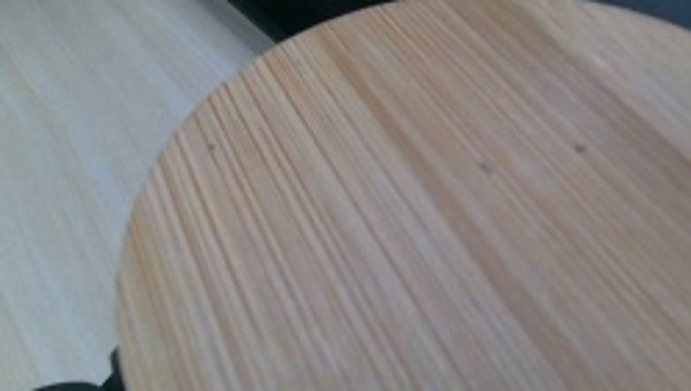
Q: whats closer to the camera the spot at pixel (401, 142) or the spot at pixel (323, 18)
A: the spot at pixel (401, 142)
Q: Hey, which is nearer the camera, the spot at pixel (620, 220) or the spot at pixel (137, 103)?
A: the spot at pixel (620, 220)
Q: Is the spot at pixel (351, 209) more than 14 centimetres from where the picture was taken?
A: no
